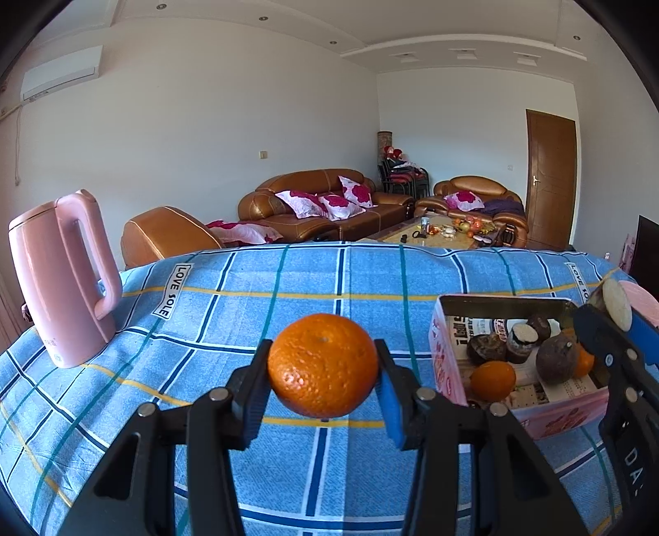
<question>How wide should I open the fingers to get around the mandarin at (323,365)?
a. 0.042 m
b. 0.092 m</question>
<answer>a</answer>
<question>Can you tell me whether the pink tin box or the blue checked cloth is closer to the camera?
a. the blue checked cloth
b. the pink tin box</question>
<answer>a</answer>
